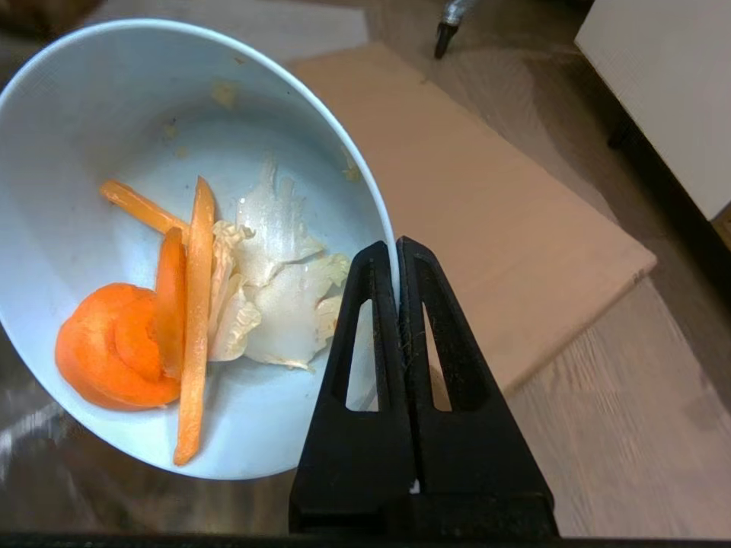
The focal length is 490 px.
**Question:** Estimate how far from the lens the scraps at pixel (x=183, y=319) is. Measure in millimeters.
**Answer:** ~150 mm

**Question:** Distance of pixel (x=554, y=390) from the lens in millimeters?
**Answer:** ~697 mm

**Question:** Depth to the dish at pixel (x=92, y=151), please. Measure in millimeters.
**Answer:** ~150 mm

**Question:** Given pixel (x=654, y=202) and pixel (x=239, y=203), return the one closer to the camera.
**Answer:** pixel (x=239, y=203)

